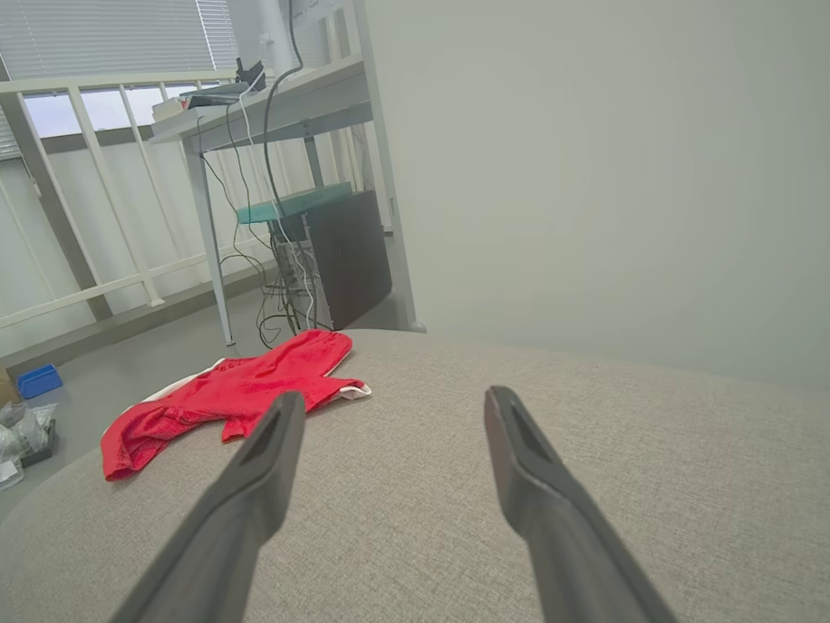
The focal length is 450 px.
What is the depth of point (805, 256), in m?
0.507
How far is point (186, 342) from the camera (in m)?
1.978
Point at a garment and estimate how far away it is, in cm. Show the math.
Location: (234, 394)
Edges: (101, 444), (342, 362)
Size in pixels = √((342 − 101)² + (444 − 362)²) = 255 px
True size ≈ 24.4 cm
Distance from the camera = focal length × true size / size in pixels = 450 × 24.4 / 255 = 43.1 cm
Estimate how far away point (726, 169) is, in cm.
52.4
